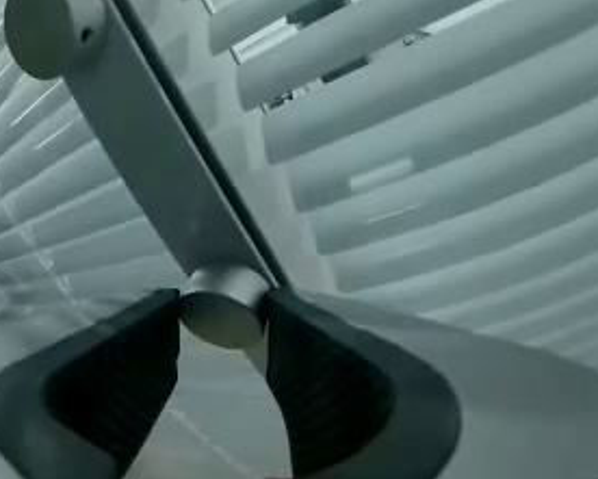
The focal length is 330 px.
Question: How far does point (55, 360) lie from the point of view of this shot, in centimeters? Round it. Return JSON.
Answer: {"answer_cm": 6}

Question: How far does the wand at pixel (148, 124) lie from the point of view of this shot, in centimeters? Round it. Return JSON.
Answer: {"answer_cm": 9}

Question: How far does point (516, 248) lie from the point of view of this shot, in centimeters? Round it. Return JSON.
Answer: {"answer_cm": 14}

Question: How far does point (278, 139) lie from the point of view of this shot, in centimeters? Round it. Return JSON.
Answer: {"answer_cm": 11}

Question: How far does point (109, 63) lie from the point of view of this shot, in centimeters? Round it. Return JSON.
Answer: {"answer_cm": 8}

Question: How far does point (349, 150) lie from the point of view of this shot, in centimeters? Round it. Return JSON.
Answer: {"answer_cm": 11}

